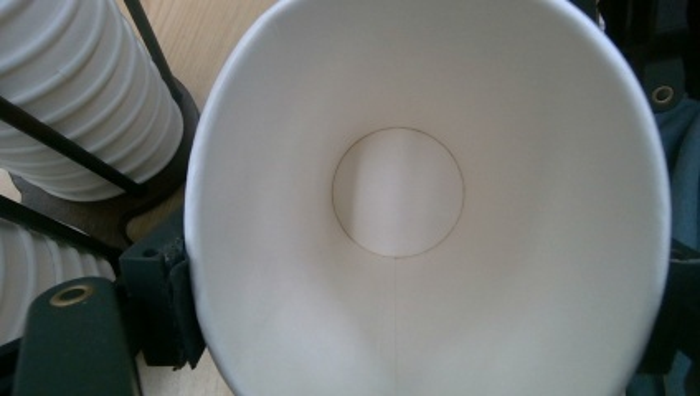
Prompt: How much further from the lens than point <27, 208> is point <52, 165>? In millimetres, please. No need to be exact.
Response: Approx. 30 millimetres.

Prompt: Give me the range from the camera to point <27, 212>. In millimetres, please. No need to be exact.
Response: Approx. 129 millimetres.

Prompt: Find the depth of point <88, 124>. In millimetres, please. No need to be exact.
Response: Approx. 149 millimetres.

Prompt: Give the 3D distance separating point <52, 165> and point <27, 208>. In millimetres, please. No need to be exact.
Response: Approx. 39 millimetres.

